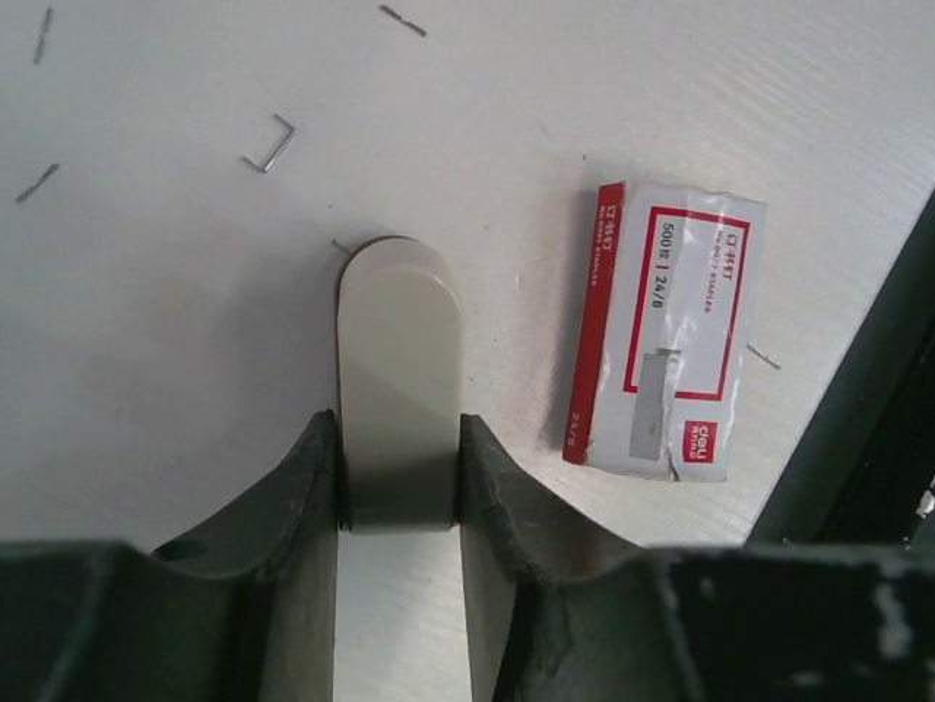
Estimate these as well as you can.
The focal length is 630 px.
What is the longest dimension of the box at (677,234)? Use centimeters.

6.6

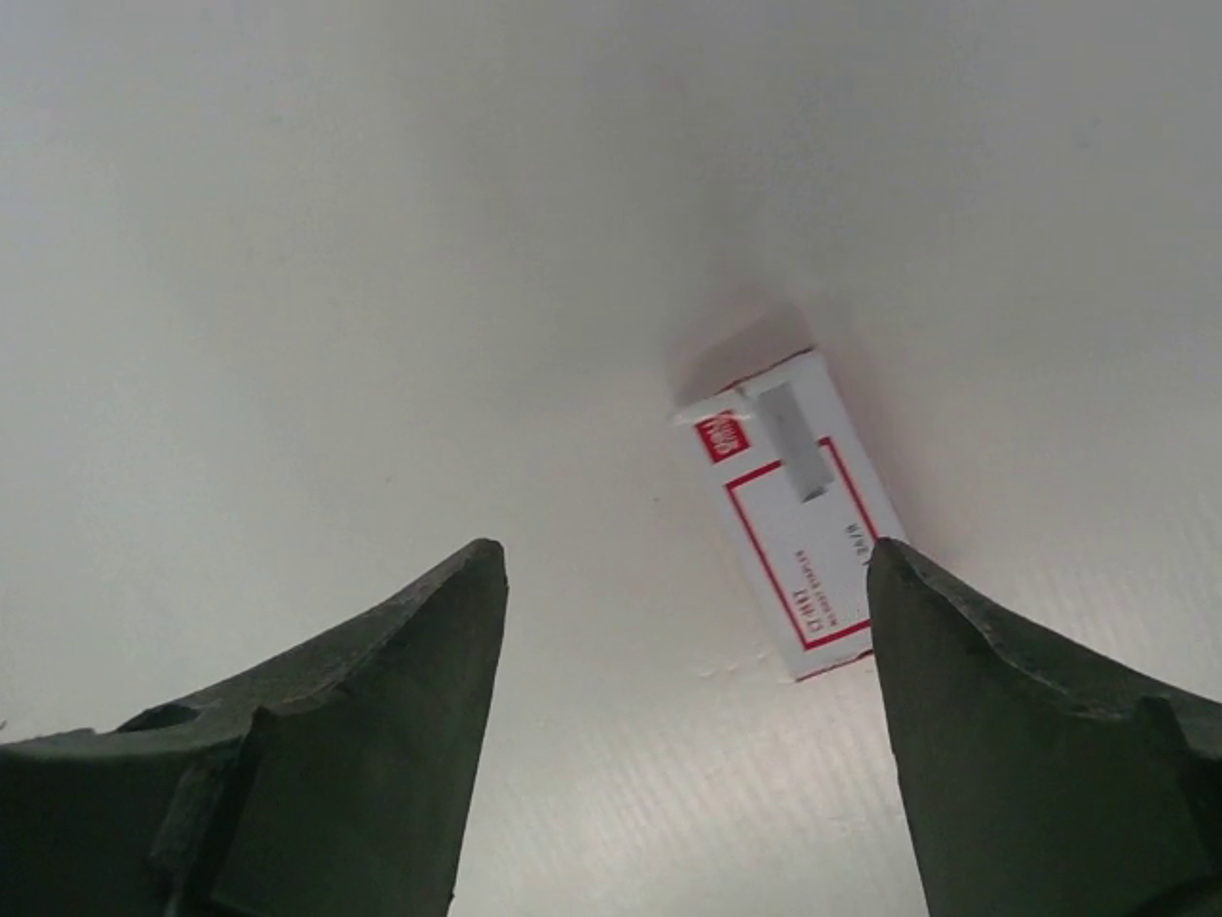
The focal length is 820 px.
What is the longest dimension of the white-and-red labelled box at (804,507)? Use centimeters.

7.1

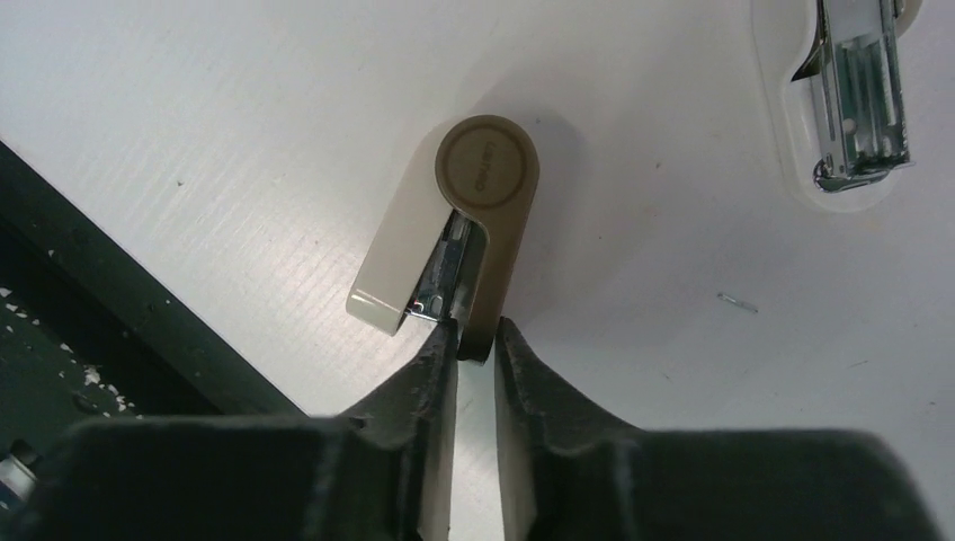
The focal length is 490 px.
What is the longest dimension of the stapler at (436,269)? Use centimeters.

5.5

